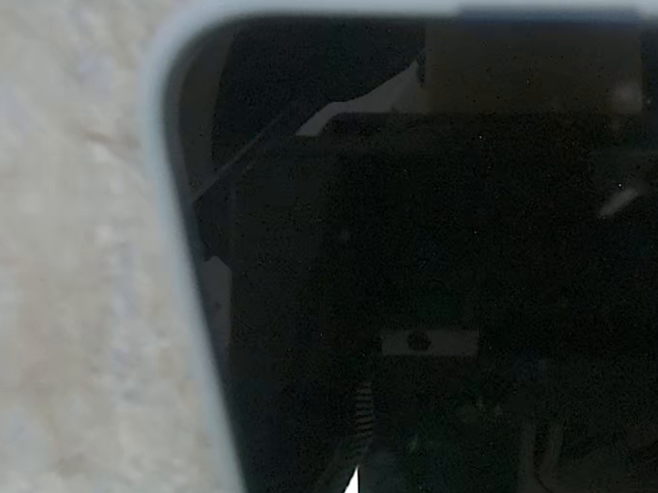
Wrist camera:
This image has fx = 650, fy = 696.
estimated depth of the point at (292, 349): 82 millimeters.
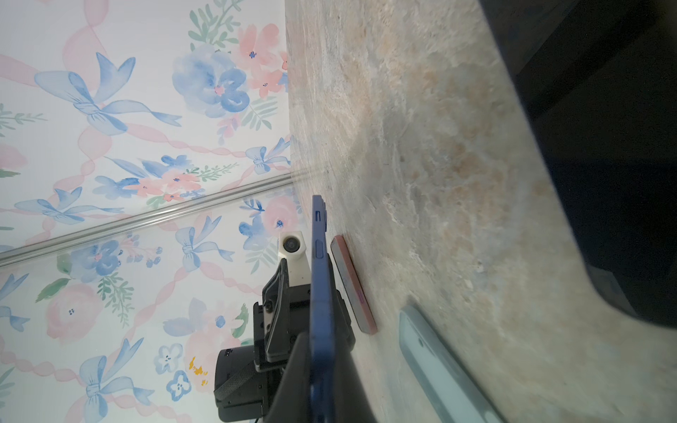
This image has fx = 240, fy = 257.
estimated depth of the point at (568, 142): 75 millimeters.
